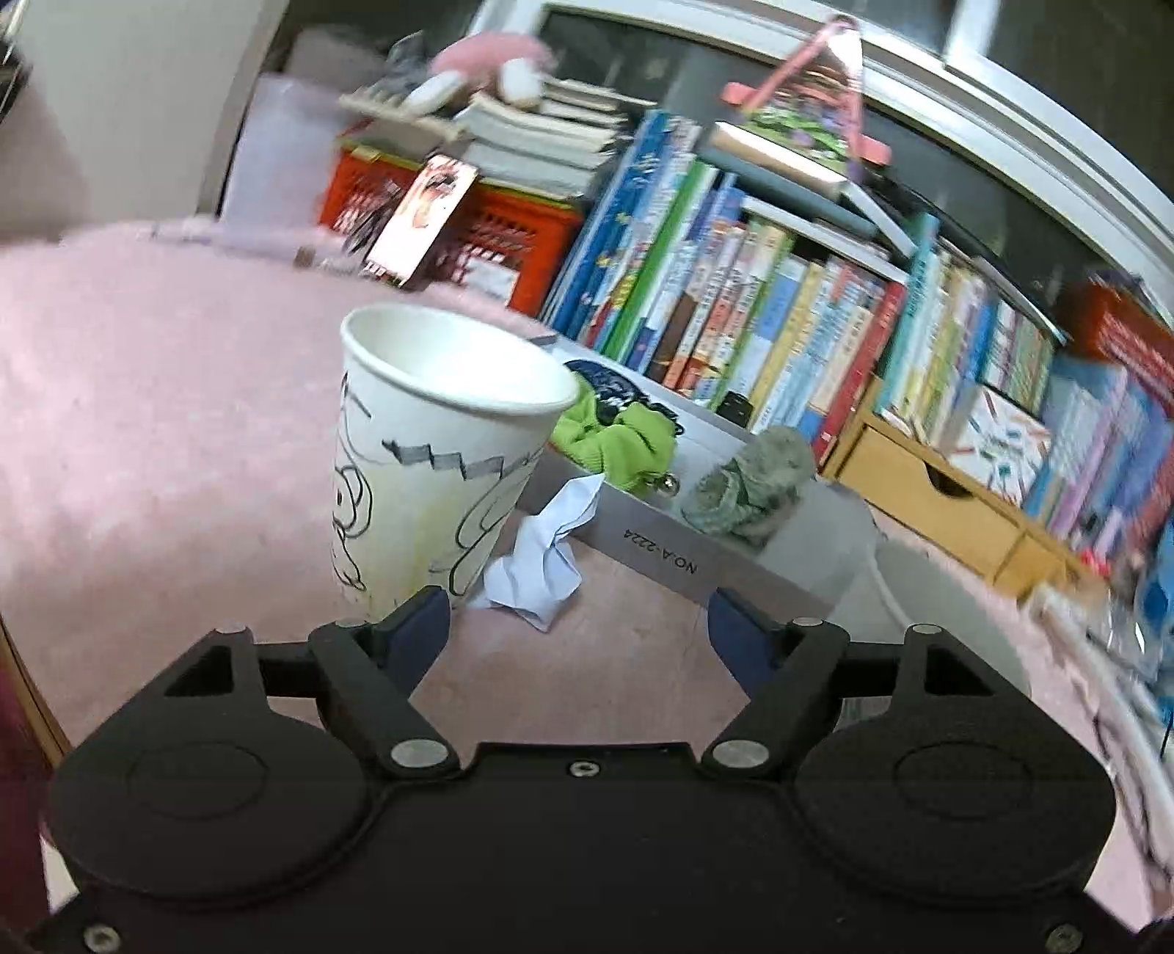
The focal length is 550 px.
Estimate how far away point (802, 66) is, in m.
0.511
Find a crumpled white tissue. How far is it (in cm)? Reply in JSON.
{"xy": [540, 551], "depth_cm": 18.5}
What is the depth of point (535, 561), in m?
0.184
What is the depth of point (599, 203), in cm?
55.6
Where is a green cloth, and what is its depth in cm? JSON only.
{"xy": [617, 445], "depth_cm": 26.3}
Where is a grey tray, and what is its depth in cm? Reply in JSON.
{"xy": [742, 558], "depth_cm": 23.1}
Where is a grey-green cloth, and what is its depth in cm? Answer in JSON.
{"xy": [756, 489], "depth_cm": 28.9}
